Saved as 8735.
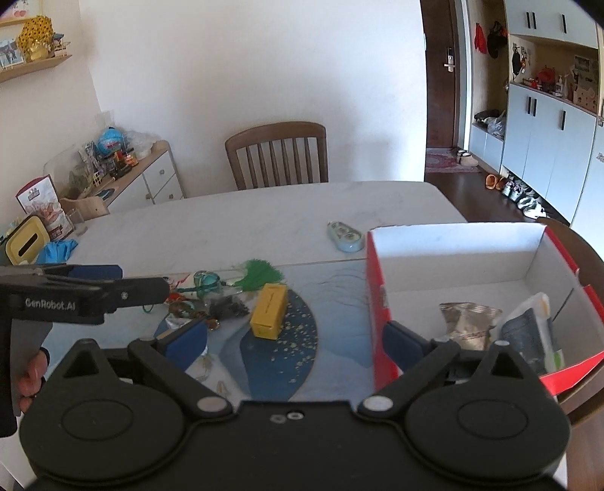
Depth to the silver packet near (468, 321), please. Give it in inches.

around 10.8 in

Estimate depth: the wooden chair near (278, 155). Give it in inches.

around 49.4 in

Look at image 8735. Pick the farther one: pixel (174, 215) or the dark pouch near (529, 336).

pixel (174, 215)

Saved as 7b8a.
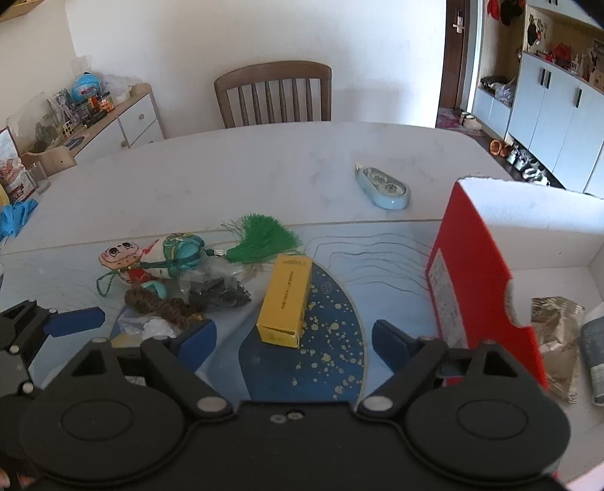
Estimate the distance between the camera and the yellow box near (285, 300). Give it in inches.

around 8.5 in

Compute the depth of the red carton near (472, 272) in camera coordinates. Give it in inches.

around 6.4 in

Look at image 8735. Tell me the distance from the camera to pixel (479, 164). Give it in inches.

around 92.2 in

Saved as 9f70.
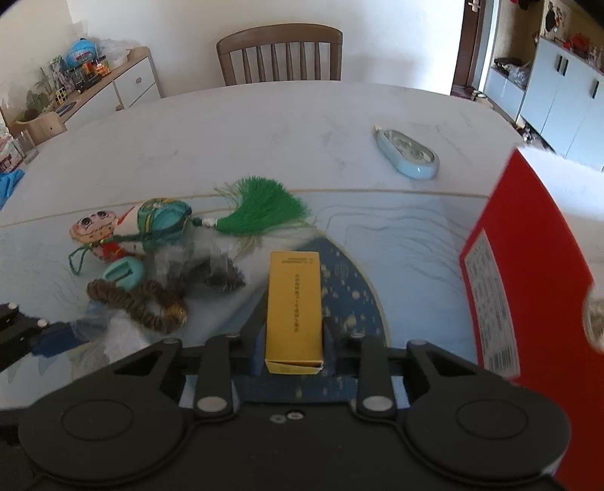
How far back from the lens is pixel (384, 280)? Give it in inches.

around 7.8 in

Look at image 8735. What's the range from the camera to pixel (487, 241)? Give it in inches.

around 12.5 in

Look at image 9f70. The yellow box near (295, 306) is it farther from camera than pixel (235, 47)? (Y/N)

N

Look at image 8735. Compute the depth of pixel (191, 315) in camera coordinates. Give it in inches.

around 13.8 in

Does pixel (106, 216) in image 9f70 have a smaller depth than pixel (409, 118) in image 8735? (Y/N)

Y

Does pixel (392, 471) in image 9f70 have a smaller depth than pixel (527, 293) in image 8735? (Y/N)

Y

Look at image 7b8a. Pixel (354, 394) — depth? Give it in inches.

around 7.6 in

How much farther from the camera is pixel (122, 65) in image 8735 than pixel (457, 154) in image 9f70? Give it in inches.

26.1 in

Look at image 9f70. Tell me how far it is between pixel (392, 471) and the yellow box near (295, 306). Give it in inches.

around 4.1 in

